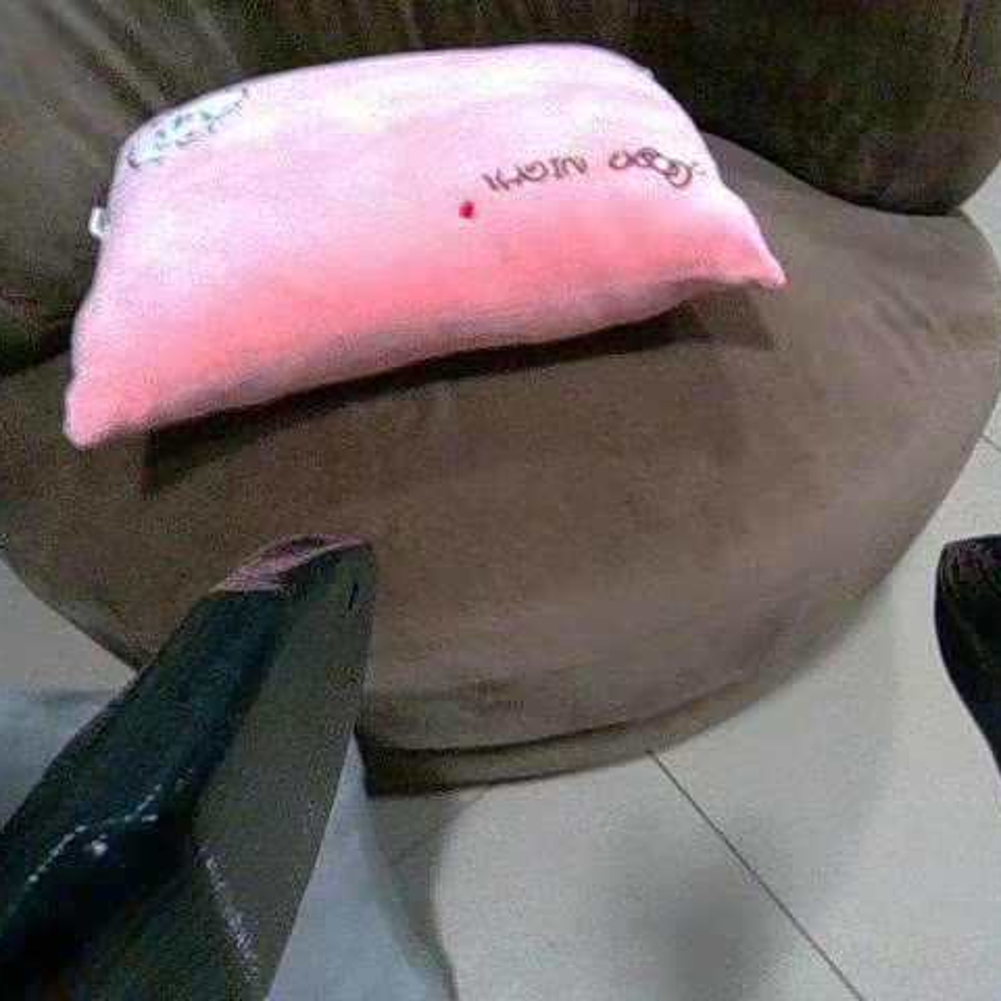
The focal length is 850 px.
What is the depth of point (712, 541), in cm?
49.0
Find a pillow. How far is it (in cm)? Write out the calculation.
Pixel: (395, 220)
Edges: (92, 282), (704, 142)
Size in pixels = sqrt((704 - 92)^2 + (282 - 142)^2) = 628 px
Actual size ≈ 35.3 cm
Distance = focal length * actual size / size in pixels = 850 * 35.3 / 628 = 47.8 cm
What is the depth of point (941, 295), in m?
0.601
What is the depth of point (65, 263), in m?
0.573
